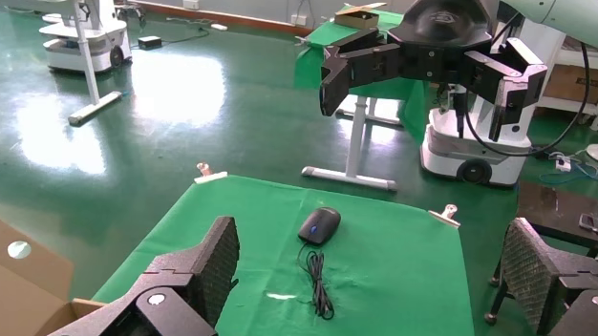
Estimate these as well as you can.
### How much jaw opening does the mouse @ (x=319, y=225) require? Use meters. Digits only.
0.063

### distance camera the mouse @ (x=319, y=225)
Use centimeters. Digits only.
81.0

